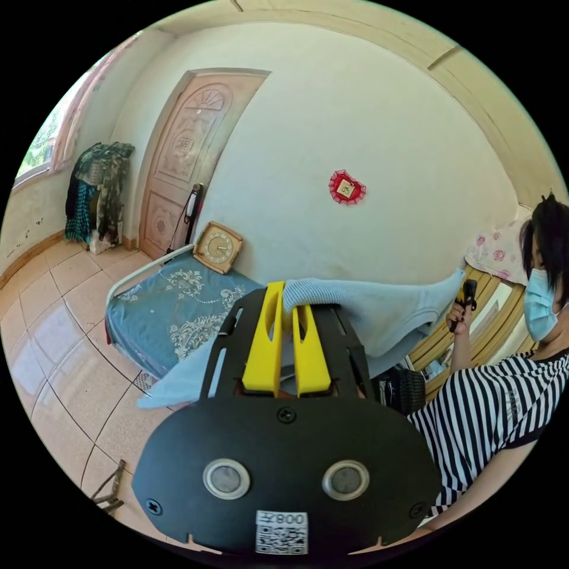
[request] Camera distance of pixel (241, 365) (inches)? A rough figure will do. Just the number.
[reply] 3
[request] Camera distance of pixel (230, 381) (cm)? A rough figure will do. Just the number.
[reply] 6
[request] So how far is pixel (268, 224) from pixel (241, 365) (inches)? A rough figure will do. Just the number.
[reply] 49
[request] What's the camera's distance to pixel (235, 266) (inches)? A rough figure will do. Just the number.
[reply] 53
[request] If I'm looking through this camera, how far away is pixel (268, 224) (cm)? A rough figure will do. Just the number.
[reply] 118
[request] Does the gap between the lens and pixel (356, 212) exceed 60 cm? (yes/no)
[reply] yes
